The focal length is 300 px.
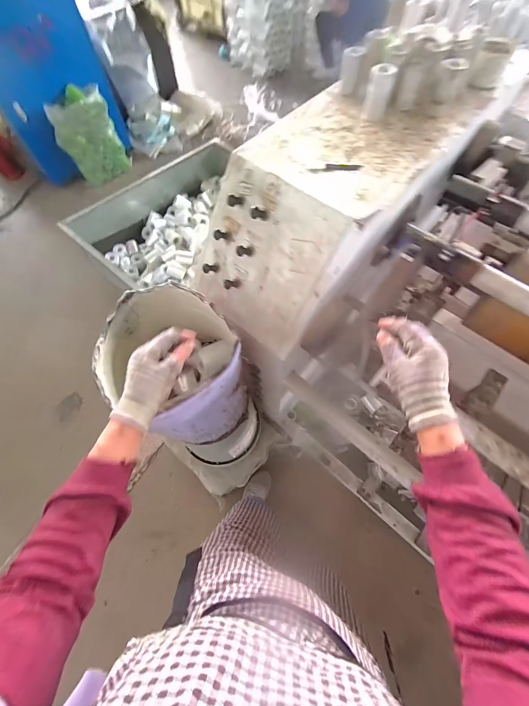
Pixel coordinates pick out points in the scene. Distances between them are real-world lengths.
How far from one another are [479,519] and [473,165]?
0.81 m

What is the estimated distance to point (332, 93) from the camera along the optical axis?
0.69m

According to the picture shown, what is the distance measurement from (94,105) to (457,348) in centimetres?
242.9

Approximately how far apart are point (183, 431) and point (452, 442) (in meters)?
0.51

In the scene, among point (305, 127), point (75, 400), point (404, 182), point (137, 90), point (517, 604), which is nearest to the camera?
point (517, 604)

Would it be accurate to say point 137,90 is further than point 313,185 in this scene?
Yes

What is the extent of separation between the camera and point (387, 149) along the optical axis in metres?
0.59

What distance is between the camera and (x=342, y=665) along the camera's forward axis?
23.9 cm

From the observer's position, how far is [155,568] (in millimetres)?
1101

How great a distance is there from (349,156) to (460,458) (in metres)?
0.58

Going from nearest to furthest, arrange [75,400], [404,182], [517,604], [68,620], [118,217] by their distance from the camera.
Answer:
[517,604]
[68,620]
[404,182]
[75,400]
[118,217]

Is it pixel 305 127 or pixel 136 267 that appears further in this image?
pixel 136 267

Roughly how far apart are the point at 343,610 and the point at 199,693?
0.57 m

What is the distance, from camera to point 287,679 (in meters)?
0.21

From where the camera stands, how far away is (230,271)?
685 millimetres

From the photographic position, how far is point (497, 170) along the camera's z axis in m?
0.66

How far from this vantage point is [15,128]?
1.63 m

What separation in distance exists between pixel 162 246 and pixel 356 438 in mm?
1343

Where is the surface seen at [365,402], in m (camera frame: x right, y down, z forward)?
(0.463, 0.227, 1.355)

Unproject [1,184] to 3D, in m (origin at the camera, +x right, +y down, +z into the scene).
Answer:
(-1.759, -1.123, 1.975)

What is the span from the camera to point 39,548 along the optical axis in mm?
299

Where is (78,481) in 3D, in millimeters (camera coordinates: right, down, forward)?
(-210, 144, 333)

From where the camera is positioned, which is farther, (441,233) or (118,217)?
(118,217)
